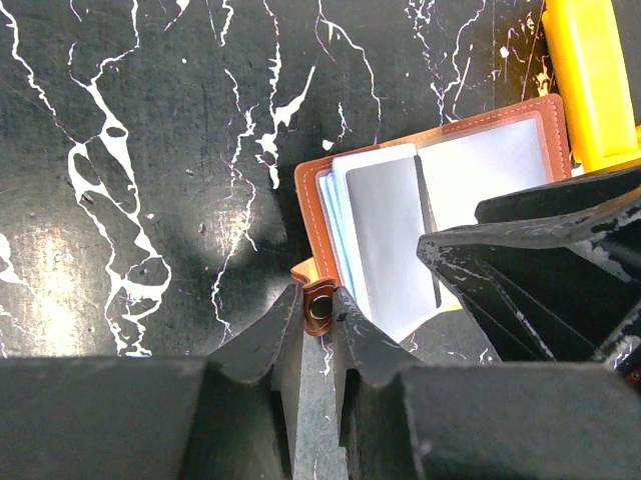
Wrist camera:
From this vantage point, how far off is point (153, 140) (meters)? Point (153, 140) sits about 0.170 m away.
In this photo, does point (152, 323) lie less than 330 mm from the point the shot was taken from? Yep.
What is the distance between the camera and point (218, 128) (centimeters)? Somewhere near 18.0 cm.
